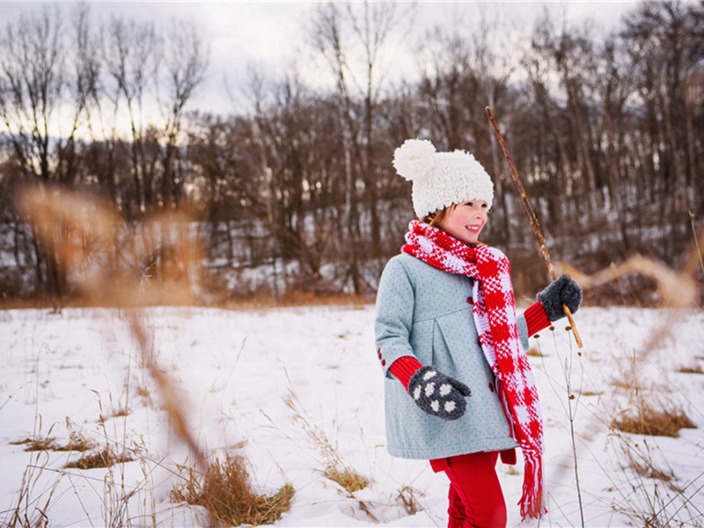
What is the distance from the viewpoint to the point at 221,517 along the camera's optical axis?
2.21 metres

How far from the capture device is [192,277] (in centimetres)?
1483

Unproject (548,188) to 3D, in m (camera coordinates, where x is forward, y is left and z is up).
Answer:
(28.47, -12.24, 4.68)

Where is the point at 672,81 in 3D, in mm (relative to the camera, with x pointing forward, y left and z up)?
(20062, -14073, 8011)

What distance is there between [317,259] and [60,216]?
34.8 ft

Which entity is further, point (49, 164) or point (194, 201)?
point (194, 201)

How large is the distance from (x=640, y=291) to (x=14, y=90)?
2186cm

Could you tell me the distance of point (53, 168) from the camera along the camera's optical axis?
1972 cm

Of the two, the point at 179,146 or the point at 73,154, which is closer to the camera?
the point at 73,154

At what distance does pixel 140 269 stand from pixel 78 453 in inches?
129

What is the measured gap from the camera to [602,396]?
13.1ft

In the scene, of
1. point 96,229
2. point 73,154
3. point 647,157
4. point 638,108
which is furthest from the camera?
point 647,157

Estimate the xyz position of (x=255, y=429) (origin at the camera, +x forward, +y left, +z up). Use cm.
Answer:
(339, 71, -122)

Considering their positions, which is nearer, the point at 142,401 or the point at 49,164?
the point at 142,401

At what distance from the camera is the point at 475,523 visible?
60.3 inches

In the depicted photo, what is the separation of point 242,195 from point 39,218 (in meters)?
9.13

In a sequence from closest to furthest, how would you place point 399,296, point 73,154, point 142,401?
point 399,296, point 142,401, point 73,154

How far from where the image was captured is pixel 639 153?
28.0m

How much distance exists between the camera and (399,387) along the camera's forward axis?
1643mm

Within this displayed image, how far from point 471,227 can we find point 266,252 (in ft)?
69.8

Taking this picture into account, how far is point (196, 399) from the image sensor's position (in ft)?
12.7

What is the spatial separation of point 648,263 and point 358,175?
13.0 metres

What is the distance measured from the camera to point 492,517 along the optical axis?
1519 millimetres
